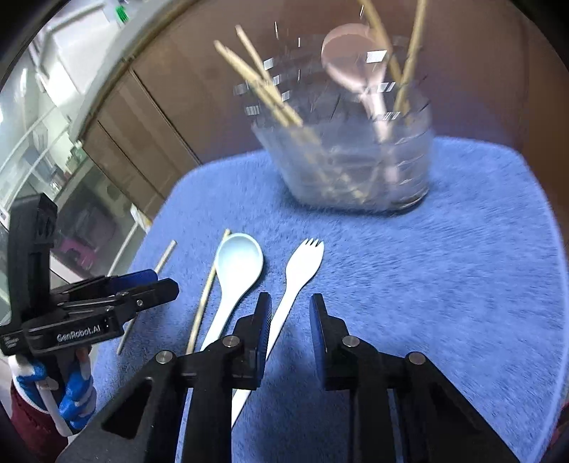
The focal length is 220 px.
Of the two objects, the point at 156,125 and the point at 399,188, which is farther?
the point at 156,125

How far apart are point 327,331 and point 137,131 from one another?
506 millimetres

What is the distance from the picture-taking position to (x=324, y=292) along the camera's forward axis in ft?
0.516

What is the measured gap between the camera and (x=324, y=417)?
4.17 inches

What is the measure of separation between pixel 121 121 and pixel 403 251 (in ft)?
1.822

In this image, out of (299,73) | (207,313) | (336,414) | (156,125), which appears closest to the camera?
(336,414)

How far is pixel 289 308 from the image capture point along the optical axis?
15.9 cm

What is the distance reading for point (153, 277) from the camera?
7.10 inches

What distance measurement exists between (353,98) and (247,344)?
0.535ft

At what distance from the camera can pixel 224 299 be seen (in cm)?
17.5

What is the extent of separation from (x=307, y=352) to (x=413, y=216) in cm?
13.5

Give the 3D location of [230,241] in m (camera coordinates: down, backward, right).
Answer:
(-0.001, -0.186, -0.051)

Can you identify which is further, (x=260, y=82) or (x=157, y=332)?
(x=157, y=332)

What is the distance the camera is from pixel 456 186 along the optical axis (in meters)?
0.157

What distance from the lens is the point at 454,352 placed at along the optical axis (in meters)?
0.096

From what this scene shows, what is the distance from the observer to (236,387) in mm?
66

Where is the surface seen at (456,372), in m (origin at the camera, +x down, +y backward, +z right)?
(0.081, -0.088, 0.104)
